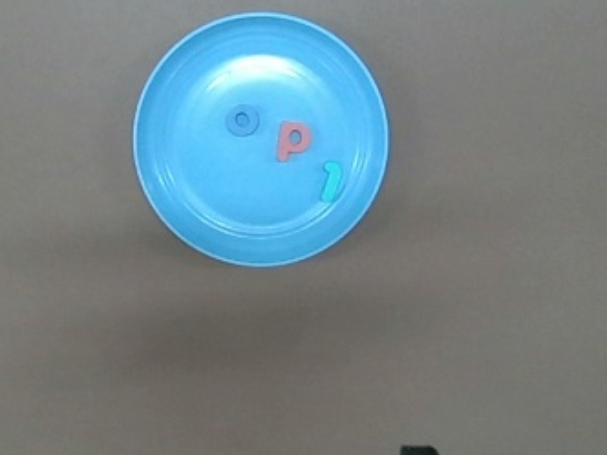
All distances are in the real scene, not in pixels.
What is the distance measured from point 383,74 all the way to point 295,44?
0.07 m

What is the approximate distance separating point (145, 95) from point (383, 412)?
0.34 metres

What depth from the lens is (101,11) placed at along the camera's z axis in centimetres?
53.6

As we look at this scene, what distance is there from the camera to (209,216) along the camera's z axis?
56.8 centimetres

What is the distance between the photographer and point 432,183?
1.932 feet

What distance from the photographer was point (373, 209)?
0.59 metres

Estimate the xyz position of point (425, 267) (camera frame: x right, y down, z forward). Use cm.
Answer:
(10.0, 3.3, 60.4)

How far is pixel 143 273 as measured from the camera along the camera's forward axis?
0.59 meters

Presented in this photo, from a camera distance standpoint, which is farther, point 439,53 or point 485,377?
point 485,377

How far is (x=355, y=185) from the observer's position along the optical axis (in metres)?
0.56

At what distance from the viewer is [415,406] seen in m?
0.63

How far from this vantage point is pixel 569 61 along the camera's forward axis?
57.6 cm

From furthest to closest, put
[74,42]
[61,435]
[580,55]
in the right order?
[61,435] > [580,55] > [74,42]

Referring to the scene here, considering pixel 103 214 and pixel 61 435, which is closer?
pixel 103 214

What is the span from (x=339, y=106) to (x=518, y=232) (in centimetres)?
18.4

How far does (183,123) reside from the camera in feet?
1.81

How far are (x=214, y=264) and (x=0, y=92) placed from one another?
22.2 centimetres

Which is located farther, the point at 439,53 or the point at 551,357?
the point at 551,357

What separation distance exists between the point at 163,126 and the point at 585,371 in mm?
415

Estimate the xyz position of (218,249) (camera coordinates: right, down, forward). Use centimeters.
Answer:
(-6.8, 1.7, 56.4)

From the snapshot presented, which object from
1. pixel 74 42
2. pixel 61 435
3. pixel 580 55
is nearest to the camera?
pixel 74 42

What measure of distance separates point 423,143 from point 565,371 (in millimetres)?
237

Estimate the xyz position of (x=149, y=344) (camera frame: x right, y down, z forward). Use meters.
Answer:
(-0.132, 0.099, 0.600)
